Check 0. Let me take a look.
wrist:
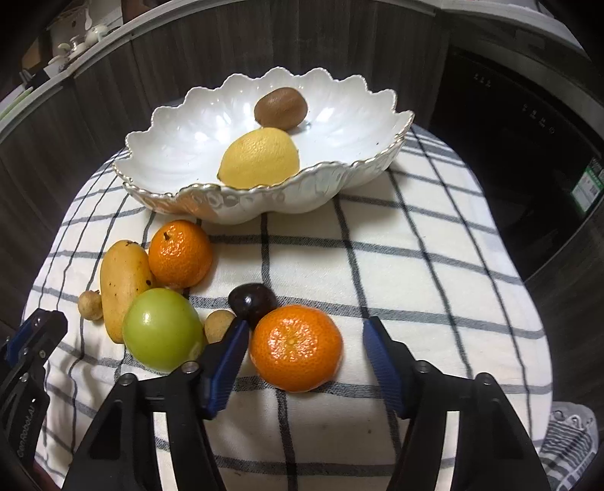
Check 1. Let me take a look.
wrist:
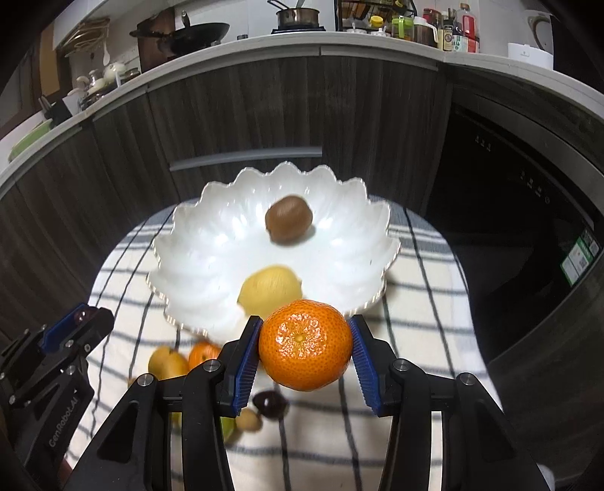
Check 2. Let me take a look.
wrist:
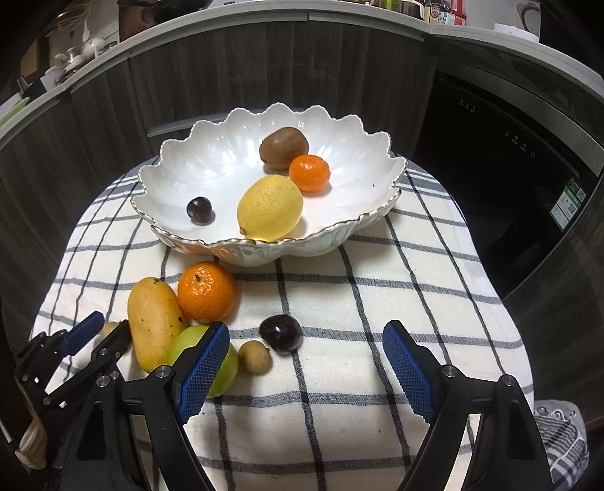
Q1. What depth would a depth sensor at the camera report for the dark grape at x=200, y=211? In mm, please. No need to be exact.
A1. around 214 mm

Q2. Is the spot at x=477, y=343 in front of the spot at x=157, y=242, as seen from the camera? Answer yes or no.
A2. yes

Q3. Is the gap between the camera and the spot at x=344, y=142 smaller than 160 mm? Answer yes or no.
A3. no

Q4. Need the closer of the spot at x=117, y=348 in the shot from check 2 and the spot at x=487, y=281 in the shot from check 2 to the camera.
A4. the spot at x=117, y=348 in the shot from check 2

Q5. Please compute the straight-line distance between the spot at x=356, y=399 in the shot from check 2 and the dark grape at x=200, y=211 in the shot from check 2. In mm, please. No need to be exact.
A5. around 217 mm

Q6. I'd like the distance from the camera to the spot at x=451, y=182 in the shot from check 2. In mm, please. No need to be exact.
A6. around 544 mm

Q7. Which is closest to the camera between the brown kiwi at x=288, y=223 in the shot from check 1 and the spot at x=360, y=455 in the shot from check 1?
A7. the spot at x=360, y=455 in the shot from check 1

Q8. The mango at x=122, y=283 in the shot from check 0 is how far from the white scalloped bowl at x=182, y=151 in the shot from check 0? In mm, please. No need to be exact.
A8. around 184 mm

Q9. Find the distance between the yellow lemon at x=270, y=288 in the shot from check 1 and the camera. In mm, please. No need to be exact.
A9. around 207 mm

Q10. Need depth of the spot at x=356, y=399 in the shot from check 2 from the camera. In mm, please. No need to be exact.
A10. around 140 mm

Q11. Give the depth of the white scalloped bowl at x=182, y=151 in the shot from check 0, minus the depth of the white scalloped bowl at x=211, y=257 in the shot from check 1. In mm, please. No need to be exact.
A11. -76 mm

